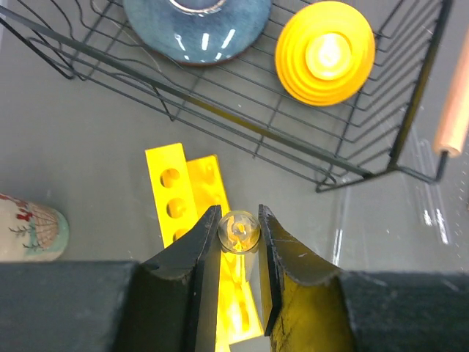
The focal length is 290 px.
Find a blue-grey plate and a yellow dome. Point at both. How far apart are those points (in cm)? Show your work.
Blue-grey plate: at (196, 32), depth: about 37.9 cm
Yellow dome: at (325, 51), depth: about 33.0 cm
Offset across the image: about 16.4 cm
Depth offset = 37.9 - 33.0 = 4.9 cm
Straight-line distance = sqrt(offset across the image^2 + depth offset^2) = sqrt(16.4^2 + 4.9^2) = 17.1 cm
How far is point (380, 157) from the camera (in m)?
0.41
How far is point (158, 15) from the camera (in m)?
0.38
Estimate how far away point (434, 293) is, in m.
0.03
